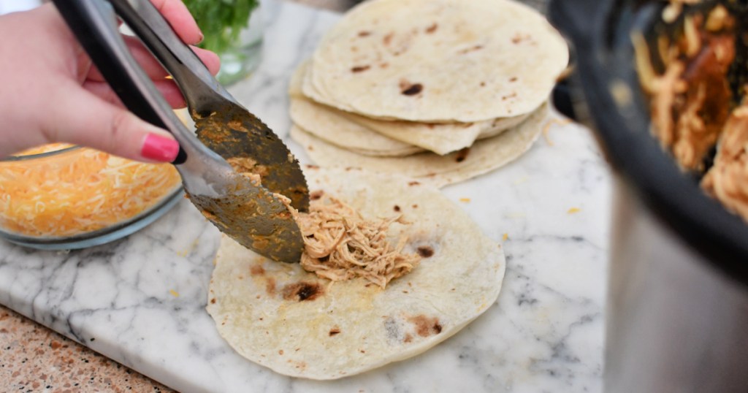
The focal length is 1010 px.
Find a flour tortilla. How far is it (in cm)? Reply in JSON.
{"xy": [357, 304], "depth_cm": 53.1}
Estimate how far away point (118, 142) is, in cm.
43.5
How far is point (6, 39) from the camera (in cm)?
46.4
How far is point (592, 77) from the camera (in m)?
0.350
